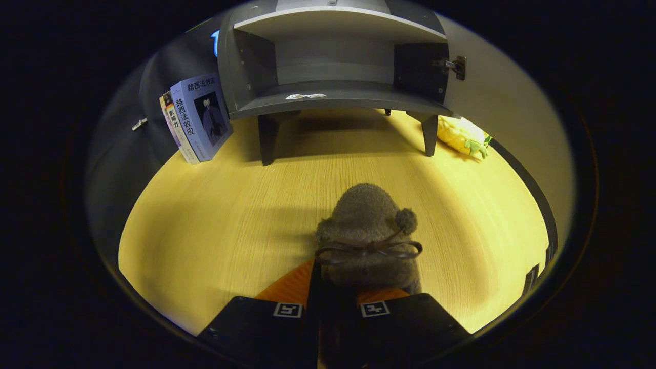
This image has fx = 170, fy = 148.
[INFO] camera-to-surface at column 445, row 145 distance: 31.9 cm
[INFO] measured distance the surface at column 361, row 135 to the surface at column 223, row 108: 39.3 cm
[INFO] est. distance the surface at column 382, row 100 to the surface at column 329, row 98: 7.3 cm
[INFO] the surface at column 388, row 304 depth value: 6.3 cm
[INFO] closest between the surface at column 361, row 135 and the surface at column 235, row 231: the surface at column 235, row 231
